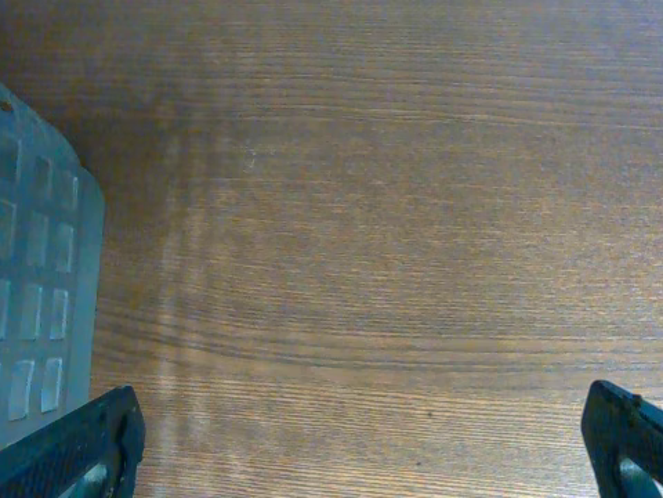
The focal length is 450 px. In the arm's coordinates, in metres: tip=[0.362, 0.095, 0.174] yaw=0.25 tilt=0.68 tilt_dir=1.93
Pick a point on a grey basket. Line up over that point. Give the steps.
Grey basket: pixel (13, 199)
Spot straight below the gripper: (391, 371)
Error right in the image ≈ -0.181 m
Error up in the image ≈ 0.081 m
Image right, in the arm's axes = (cos(yaw), sin(yaw)) = (cos(0.25), sin(0.25)) = (0.969, 0.247)
Image up, in the arm's axes = (-sin(yaw), cos(yaw)) = (-0.247, 0.969)
Move = error right × image right + error up × image up = -0.181 × (0.969, 0.247) + 0.081 × (-0.247, 0.969) = (-0.195, 0.034) m
Goal = tip + move = (0.362, 0.095) + (-0.195, 0.034) = (0.167, 0.129) m
Distance to move = √((-0.195)² + 0.034²) = 0.198 m
Lined up before the move (within 0.02 m)? 0.198 ≥ 0.02, so no
